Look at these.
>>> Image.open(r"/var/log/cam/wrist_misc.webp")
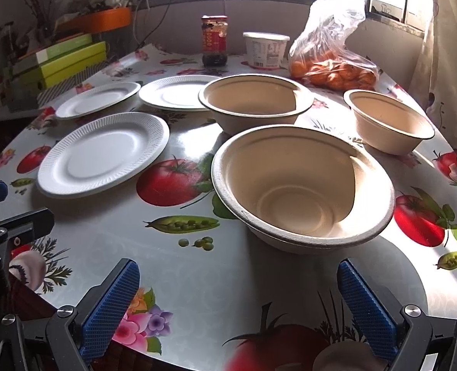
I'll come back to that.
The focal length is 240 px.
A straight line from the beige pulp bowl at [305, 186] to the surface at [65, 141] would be thirty-two centimetres long.
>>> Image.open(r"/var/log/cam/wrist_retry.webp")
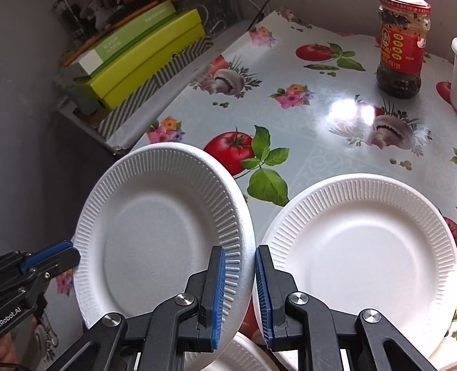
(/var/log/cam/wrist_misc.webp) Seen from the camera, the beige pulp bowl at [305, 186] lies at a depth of twenty-one centimetres.
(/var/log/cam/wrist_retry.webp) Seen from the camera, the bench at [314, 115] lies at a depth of twenty-six centimetres.
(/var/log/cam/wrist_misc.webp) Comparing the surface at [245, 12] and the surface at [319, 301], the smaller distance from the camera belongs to the surface at [319, 301].
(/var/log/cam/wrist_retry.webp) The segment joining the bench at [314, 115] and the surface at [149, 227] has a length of twenty-two centimetres.
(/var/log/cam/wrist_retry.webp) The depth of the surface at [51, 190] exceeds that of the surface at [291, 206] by sixty-nine centimetres.
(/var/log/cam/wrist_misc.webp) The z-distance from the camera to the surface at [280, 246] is fourteen centimetres.
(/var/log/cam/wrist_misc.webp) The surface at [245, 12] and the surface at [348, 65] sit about forty-five centimetres from each other.
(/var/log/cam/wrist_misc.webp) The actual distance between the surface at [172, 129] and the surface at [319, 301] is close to twenty-six centimetres.
